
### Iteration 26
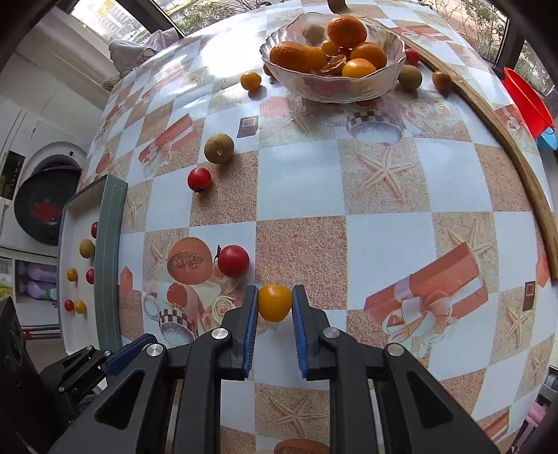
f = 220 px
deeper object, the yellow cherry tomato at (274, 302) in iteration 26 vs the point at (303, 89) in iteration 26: The point at (303, 89) in iteration 26.
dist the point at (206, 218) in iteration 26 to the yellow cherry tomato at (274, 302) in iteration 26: 4.0 inches.

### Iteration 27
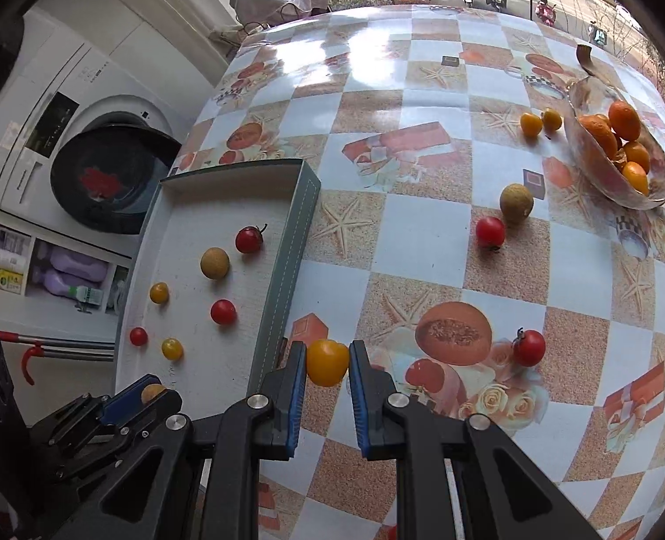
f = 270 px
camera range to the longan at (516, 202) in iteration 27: 5.7 inches.
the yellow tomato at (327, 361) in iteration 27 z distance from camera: 4.4 inches.
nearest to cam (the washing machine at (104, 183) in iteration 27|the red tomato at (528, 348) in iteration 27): The red tomato.
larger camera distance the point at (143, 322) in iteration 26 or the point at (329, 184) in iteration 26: The point at (143, 322) in iteration 26.
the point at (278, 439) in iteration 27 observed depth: 2.6 inches.
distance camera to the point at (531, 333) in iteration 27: 5.1 inches.
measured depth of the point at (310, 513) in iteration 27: 6.1 inches.
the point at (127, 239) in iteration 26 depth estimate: 8.4 inches.
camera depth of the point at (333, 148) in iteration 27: 9.2 inches.
